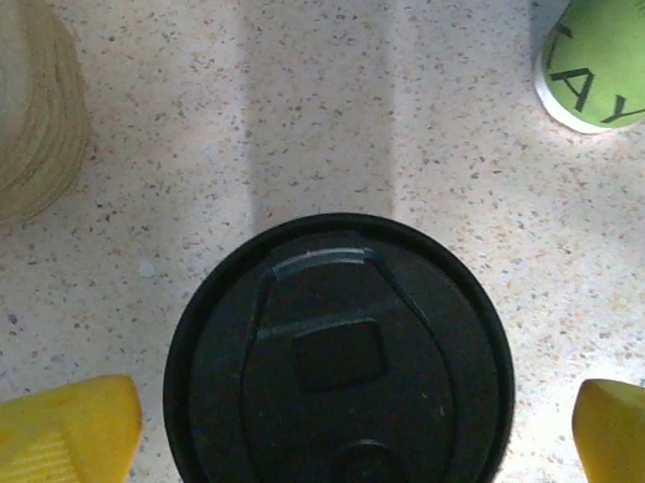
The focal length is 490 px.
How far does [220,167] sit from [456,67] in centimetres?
13.7

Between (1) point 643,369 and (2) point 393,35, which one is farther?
(2) point 393,35

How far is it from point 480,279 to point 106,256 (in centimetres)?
18.2

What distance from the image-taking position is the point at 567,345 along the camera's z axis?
0.755 feet

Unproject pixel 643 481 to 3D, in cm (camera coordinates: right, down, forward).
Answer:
(4.8, 3.6, 7.1)

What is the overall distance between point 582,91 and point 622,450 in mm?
185

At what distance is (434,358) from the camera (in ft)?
0.37

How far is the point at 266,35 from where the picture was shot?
25.8cm

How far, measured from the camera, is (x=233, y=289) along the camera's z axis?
0.11 m

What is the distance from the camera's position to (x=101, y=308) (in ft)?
0.76

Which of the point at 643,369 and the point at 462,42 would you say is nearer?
the point at 643,369

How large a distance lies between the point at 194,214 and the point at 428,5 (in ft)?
0.56

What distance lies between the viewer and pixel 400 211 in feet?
0.79

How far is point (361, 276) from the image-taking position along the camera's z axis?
113 mm

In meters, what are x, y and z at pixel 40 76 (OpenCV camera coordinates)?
(-0.098, -0.058, 0.171)

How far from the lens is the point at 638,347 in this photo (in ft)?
0.75

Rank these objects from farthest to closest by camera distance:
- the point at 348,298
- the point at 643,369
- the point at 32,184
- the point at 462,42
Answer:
1. the point at 462,42
2. the point at 643,369
3. the point at 32,184
4. the point at 348,298

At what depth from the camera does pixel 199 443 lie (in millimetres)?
109

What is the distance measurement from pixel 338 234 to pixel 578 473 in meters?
0.19

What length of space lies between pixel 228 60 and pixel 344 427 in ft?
0.68

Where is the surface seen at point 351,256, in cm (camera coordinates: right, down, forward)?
(0.7, 0.3, 11.4)

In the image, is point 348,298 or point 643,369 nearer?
point 348,298

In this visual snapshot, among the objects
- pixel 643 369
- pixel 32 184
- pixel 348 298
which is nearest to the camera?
pixel 348 298
